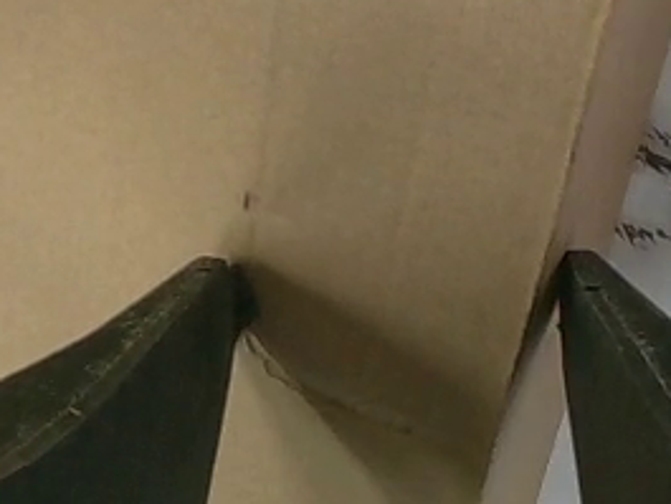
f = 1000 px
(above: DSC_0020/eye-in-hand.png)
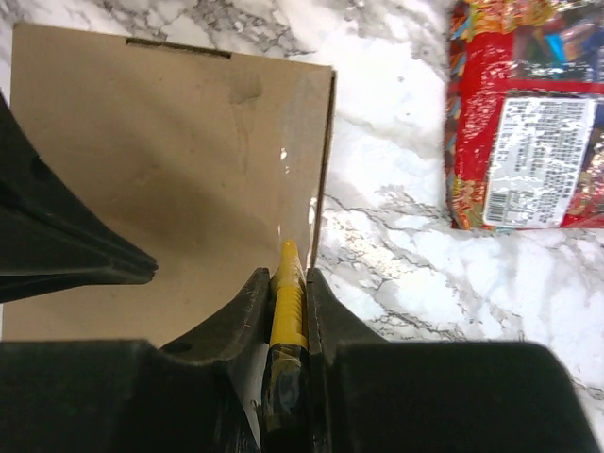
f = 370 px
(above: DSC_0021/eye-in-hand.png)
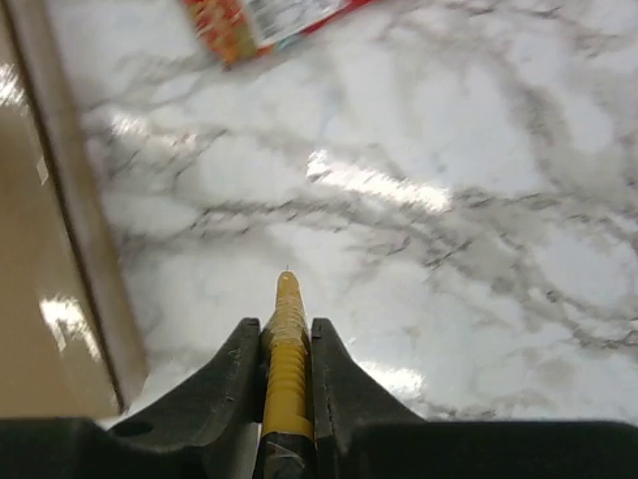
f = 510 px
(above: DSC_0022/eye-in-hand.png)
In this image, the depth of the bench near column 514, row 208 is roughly 35.3cm.
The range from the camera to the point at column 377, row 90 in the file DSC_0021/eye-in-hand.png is 29.3cm.
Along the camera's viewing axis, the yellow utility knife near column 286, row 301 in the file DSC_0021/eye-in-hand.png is 11.2cm out.
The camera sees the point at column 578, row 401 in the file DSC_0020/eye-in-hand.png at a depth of 13.0cm.
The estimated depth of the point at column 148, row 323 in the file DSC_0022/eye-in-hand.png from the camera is 33.9cm.
